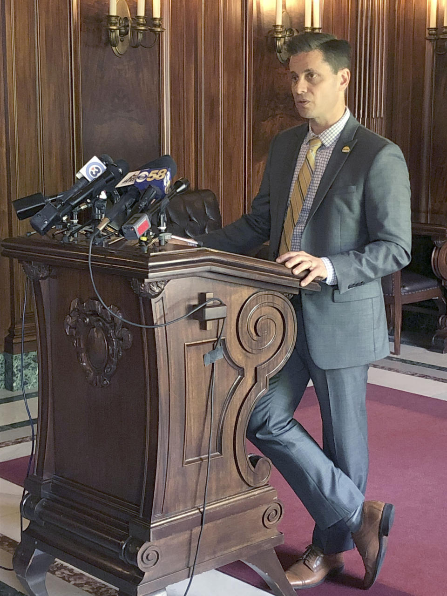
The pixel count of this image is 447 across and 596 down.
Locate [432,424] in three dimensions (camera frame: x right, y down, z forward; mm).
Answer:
(1127, 681, 4625)

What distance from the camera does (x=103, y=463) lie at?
2.41m

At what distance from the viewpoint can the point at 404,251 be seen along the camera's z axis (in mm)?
2609

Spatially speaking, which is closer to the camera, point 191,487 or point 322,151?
point 191,487

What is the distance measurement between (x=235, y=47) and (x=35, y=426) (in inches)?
121

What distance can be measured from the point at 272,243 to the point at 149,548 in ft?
3.77

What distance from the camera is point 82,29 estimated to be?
5.24 meters

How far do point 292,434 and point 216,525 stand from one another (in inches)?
15.9

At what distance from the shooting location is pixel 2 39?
4.93 metres

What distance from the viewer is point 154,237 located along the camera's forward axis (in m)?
2.29

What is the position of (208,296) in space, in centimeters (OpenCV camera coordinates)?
(-4, 0, 223)

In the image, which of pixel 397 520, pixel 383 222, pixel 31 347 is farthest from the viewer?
pixel 31 347

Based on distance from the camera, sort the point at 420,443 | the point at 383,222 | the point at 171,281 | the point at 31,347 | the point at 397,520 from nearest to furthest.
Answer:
the point at 171,281 < the point at 383,222 < the point at 397,520 < the point at 420,443 < the point at 31,347

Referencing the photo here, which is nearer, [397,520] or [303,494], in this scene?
[303,494]

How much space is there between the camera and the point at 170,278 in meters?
2.11

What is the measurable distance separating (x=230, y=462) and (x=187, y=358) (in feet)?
1.23

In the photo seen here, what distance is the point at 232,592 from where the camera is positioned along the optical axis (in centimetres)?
281

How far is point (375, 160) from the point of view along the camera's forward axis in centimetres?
263

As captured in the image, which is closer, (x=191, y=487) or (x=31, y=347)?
(x=191, y=487)

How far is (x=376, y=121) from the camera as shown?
23.0ft

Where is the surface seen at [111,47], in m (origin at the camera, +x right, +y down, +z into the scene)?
(-0.70, -1.56, 5.36)

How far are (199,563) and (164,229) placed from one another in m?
0.92

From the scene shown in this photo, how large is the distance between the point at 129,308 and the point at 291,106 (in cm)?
450
